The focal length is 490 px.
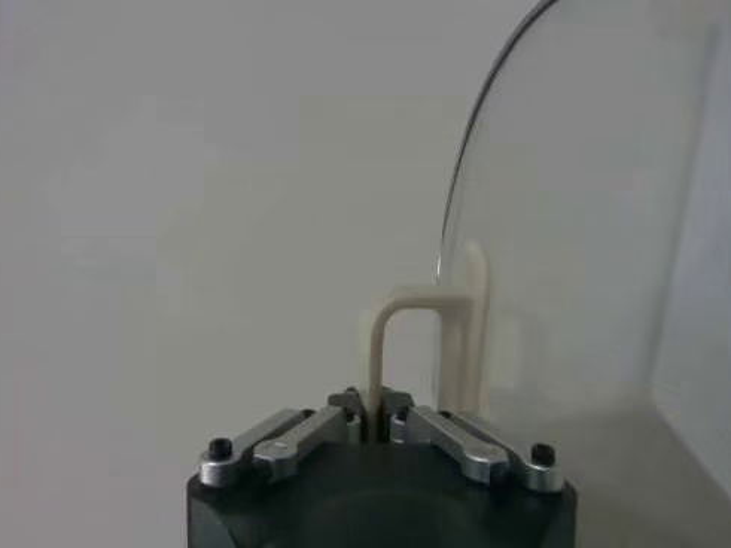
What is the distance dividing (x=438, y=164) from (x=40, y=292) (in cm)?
49.0

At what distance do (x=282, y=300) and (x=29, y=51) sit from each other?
0.359 m

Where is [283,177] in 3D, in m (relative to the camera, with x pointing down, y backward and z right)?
(-0.102, -0.518, -0.088)

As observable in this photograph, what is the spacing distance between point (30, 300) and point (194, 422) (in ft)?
0.833

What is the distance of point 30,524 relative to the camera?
72.2cm

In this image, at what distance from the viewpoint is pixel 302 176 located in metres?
0.518

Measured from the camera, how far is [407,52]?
18.54 inches

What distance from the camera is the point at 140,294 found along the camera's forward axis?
0.572 metres

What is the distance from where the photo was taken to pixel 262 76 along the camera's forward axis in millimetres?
472

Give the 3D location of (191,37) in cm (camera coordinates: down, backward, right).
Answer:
(-22.4, -45.9, -16.6)

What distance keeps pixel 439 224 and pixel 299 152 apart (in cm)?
16.6

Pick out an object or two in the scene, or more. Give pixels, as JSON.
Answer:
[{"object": "glass", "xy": [615, 225]}]

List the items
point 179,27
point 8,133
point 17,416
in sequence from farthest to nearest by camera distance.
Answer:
point 17,416
point 8,133
point 179,27

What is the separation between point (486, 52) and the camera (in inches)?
18.37

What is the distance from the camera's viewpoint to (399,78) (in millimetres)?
479

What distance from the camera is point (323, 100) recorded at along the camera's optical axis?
485 millimetres

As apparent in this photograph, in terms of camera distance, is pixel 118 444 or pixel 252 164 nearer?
pixel 252 164

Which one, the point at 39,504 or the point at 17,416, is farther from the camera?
the point at 39,504
